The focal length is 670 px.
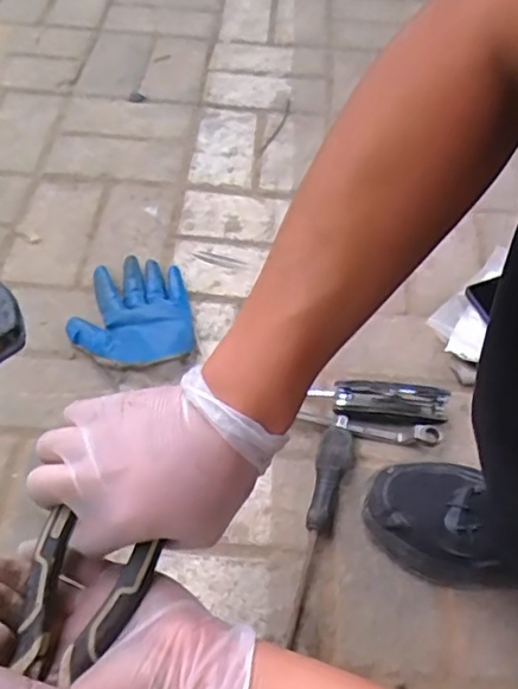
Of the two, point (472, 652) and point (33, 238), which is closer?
point (472, 652)

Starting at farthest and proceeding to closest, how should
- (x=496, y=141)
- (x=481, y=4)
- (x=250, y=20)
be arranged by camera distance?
1. (x=250, y=20)
2. (x=496, y=141)
3. (x=481, y=4)

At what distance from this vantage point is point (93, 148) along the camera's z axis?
915 millimetres

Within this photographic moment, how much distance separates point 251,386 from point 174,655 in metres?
0.14

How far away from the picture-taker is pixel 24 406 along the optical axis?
0.66 meters

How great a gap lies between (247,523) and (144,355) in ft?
0.66

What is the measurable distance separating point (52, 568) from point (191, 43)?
915 mm

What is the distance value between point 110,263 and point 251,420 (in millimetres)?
496

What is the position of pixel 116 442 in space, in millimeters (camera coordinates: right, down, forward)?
(-75, 52, 354)

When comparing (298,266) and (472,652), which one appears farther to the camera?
(472,652)

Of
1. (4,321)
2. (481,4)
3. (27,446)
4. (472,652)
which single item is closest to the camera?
(481,4)

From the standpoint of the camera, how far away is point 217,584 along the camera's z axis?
0.57 metres

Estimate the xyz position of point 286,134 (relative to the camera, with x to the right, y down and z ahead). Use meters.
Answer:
(0.038, -0.293, 0.938)

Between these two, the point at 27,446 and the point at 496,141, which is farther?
the point at 27,446

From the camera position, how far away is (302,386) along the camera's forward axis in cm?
34.2

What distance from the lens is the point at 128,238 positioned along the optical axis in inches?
32.41

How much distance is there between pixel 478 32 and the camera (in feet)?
0.90

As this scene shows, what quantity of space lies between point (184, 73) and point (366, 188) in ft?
2.64

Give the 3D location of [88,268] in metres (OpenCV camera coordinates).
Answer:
(-0.199, -0.089, 0.781)

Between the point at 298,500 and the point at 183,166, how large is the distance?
1.600 ft

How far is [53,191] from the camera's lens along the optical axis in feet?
2.81

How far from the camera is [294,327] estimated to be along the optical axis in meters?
0.33

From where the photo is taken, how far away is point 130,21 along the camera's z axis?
3.561 feet
